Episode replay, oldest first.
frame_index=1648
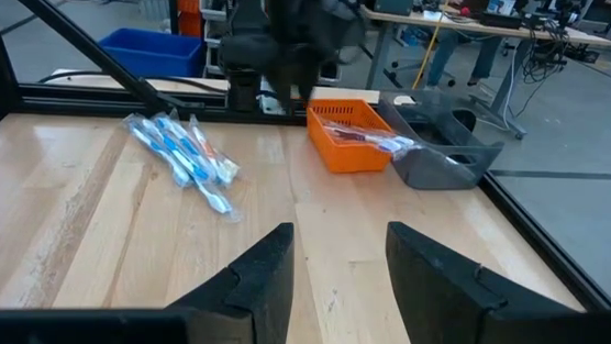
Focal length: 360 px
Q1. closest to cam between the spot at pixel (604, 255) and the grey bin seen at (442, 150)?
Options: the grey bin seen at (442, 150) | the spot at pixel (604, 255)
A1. the grey bin seen at (442, 150)

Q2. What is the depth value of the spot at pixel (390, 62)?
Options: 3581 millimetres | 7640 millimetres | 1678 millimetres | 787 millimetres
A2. 3581 millimetres

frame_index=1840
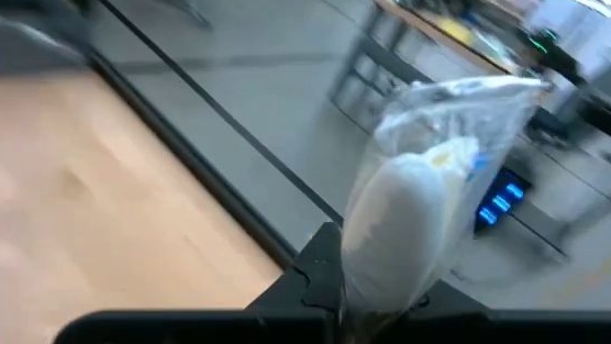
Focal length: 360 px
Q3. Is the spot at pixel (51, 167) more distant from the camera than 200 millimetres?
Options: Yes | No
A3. Yes

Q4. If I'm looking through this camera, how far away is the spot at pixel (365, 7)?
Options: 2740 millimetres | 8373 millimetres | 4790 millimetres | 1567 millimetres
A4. 4790 millimetres

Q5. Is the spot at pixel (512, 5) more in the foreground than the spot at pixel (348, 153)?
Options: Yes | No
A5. No

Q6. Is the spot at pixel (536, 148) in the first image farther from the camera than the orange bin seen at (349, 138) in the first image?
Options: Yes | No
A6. Yes

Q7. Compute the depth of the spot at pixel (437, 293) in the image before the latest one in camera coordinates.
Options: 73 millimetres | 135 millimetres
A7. 73 millimetres

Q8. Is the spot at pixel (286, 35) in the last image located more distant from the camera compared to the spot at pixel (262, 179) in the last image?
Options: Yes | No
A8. Yes

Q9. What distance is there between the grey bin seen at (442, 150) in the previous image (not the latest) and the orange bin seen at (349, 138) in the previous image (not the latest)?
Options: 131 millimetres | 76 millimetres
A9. 131 millimetres

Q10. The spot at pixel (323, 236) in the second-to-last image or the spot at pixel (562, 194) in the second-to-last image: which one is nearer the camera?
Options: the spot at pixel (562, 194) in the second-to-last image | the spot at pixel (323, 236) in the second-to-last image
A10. the spot at pixel (323, 236) in the second-to-last image

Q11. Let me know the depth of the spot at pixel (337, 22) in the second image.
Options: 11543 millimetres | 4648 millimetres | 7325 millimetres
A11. 4648 millimetres

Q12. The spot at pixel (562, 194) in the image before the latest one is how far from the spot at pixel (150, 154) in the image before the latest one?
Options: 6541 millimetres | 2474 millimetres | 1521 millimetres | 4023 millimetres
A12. 2474 millimetres

